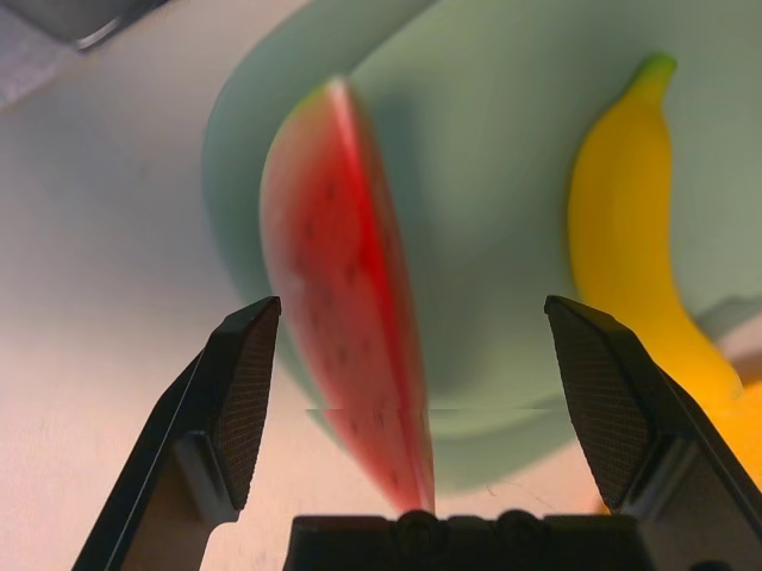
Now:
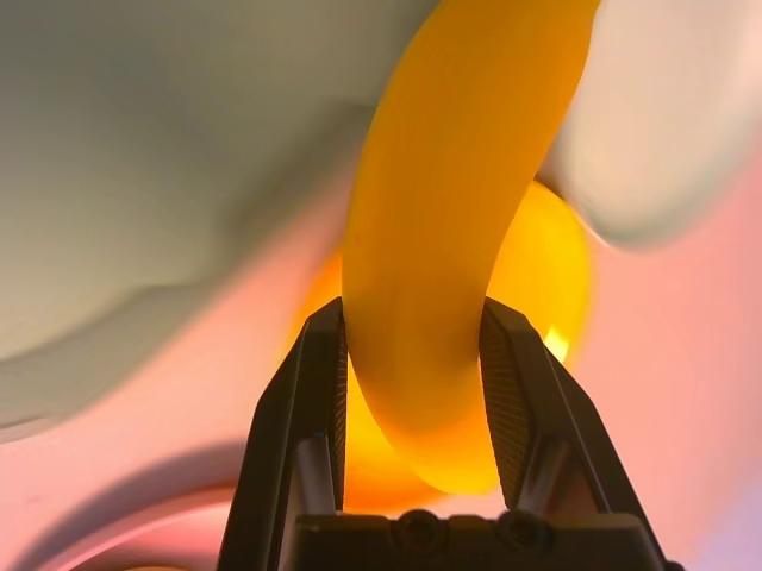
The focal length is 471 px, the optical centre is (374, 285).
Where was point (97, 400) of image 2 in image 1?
[473, 482]
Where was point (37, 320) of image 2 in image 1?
[478, 411]
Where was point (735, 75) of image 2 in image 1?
out of view
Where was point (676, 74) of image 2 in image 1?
out of view
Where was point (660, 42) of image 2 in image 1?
out of view
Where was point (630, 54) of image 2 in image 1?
out of view
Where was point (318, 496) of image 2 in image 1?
on the gripper
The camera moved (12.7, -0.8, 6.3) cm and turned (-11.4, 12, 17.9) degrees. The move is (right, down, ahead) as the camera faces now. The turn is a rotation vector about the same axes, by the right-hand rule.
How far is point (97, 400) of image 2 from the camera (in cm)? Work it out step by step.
Same point in image 1: (473, 482)
Lens distortion: small
Without the rotation = (473, 482) rotated by (11.4, -12, -17.9) degrees = (409, 355)
Shift in x = 409 − 97 = 312 px
Pixels from centre = 409 − 374 = 35 px
Depth = (focal length × move right − pixels from centre × move ahead) ÷ shift = (471 × 12.7 − 35 × 6.3) ÷ 312 = (5981.7 − 220.5) ÷ 312 = 5761.2 ÷ 312 = 18.5 cm
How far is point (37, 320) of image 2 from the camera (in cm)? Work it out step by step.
Same point in image 1: (478, 411)
Lens distortion: small
Without the rotation = (478, 411) rotated by (11.4, -12, -17.9) degrees = (395, 293)
Shift in x = 395 − 37 = 358 px
Pixels from centre = 395 − 374 = 21 px
Depth = (focal length × move right − pixels from centre × move ahead) ÷ shift = (471 × 12.7 − 21 × 6.3) ÷ 358 = (5981.7 − 132.3) ÷ 358 = 5849.4 ÷ 358 = 16.3 cm
